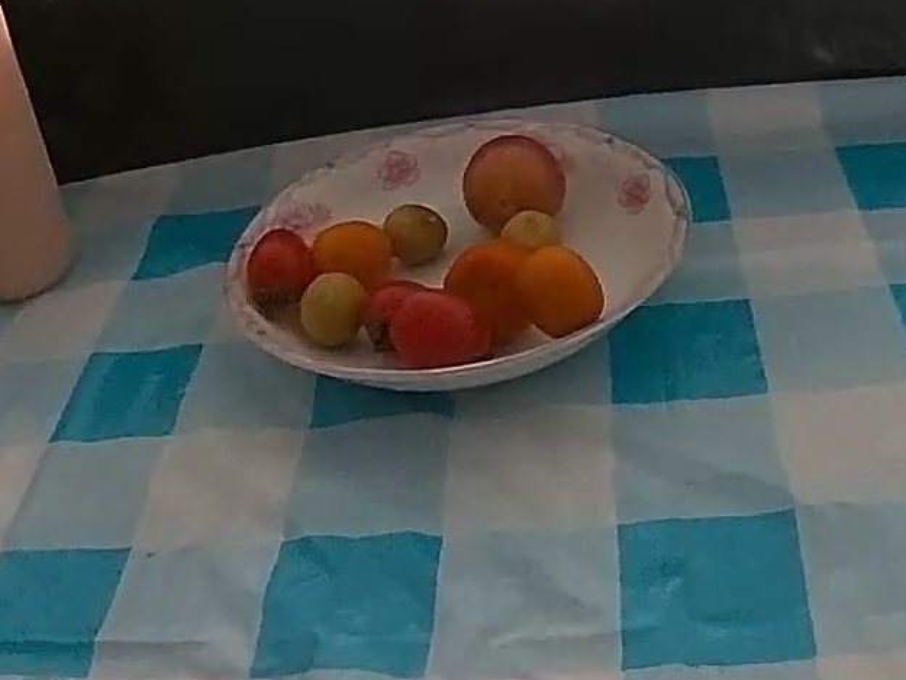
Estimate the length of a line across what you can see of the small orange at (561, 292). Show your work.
True size ≈ 3.0 cm
Edge pixels: (543, 248), (577, 331)
Size in the image = √((577 − 543)² + (331 − 248)²) = 90 px
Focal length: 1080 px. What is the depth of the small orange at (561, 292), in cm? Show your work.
Depth = focal length × true size ÷ size in the image = 1080 × 3.0 ÷ 90 = 36.0 cm
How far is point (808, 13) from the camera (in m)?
0.477
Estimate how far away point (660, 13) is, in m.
0.484
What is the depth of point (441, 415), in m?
0.384
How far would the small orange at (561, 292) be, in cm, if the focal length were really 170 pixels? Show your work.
Depth = focal length × true size ÷ size in the image = 170 × 3.0 ÷ 90 = 5.7 cm
